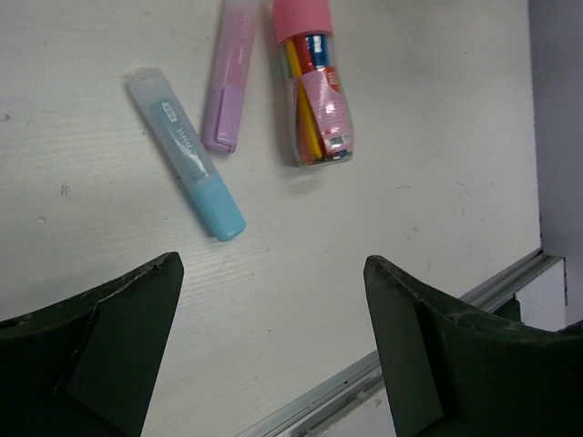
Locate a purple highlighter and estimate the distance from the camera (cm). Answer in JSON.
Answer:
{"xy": [228, 82], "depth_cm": 24.1}

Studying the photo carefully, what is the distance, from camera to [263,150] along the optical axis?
276 millimetres

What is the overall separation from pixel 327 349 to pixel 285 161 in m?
0.171

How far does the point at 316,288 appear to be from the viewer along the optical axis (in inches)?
12.28

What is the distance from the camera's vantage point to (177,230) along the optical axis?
240 millimetres

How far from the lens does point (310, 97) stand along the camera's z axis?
10.01 inches

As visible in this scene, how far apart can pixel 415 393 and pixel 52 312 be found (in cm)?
9.3

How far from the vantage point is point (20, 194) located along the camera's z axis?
18.9 centimetres

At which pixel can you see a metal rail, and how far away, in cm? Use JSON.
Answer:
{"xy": [363, 371], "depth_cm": 35.1}

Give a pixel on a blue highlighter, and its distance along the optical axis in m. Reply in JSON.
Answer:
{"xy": [185, 153], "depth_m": 0.226}

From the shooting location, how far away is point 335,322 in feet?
1.072

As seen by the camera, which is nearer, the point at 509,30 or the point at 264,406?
the point at 264,406

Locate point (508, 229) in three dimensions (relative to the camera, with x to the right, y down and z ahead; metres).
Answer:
(0.329, 0.012, 0.521)

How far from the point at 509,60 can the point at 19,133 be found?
1.935 ft

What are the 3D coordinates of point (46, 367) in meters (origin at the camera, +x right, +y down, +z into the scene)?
(-0.046, 0.028, 0.068)

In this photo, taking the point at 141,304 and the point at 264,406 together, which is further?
the point at 264,406

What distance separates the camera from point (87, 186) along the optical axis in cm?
20.8

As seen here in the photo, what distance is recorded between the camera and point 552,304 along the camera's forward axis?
619 mm

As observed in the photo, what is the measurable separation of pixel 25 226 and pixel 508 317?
58.5 centimetres

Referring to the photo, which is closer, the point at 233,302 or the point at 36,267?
the point at 36,267
